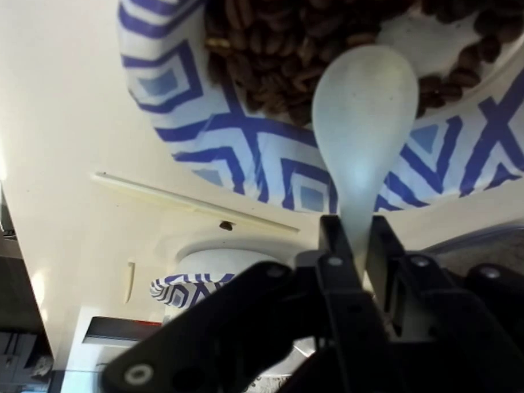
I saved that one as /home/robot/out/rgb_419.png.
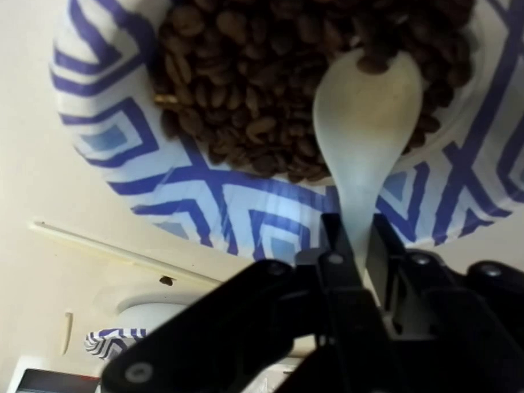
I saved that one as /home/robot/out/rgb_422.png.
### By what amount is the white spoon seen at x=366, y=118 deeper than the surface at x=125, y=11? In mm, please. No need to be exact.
32 mm

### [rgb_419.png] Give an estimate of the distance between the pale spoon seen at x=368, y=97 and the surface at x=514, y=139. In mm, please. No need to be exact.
59 mm

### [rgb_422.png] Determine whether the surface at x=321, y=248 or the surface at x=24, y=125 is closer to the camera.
The surface at x=321, y=248

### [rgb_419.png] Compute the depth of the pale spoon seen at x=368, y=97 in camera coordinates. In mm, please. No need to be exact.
145 mm

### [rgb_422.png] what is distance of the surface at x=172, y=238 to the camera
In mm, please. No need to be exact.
265 mm

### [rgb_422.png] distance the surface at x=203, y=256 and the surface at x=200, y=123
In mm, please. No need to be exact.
141 mm

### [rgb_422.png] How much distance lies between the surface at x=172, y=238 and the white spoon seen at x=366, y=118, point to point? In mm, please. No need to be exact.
158 mm

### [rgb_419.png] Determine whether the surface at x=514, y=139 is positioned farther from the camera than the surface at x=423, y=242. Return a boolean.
False

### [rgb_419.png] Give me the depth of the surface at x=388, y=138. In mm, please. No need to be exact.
149 mm

